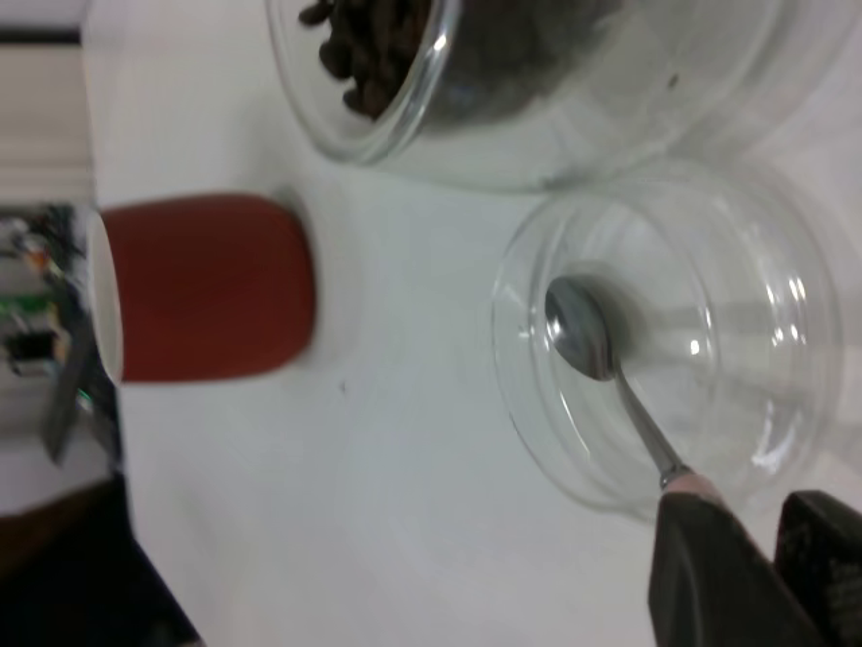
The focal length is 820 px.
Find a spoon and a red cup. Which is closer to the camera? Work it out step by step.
Spoon: pixel (586, 332), depth ~ 19.5 cm
Red cup: pixel (202, 287), depth ~ 35.8 cm
Comparison: 19.5 < 35.8
Closer to the camera: spoon
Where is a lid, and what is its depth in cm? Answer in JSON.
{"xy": [756, 337], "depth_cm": 16.7}
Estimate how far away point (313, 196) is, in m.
0.366
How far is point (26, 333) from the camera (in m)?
2.755
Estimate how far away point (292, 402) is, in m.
0.423
